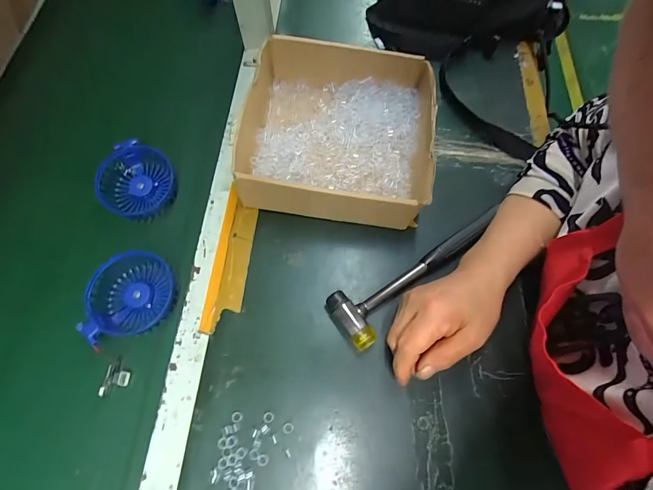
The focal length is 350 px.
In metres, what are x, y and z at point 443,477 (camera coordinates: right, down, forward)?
(0.107, 0.213, 0.321)

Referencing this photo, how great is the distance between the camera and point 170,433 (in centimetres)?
32.9

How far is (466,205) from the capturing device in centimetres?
44.1

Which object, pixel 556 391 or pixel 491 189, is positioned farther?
pixel 491 189

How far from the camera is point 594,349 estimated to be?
0.268m

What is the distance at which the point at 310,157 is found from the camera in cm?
42.4

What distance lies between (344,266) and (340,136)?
16.1 centimetres

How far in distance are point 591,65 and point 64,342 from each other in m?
1.745

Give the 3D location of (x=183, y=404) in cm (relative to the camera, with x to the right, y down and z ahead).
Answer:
(-13.9, 15.5, 33.9)

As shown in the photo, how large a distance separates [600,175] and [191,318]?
0.411m

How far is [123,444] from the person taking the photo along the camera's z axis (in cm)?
50.1

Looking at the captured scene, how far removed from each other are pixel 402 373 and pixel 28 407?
49.1cm

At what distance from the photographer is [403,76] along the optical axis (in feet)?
1.507

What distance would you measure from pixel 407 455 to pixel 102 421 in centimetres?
43.5

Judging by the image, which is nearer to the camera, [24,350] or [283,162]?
[283,162]

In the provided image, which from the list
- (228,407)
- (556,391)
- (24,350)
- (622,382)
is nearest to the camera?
(622,382)

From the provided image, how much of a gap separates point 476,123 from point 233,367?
43.3 cm

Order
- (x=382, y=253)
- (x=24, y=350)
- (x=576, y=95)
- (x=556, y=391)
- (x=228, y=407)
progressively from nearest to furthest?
(x=556, y=391)
(x=228, y=407)
(x=382, y=253)
(x=24, y=350)
(x=576, y=95)

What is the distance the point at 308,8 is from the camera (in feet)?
1.809

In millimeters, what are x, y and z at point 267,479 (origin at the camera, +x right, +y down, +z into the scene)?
(-53, 210, 313)

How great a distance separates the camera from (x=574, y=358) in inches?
11.14

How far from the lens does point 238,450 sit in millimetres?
319

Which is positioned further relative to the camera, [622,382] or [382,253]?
[382,253]
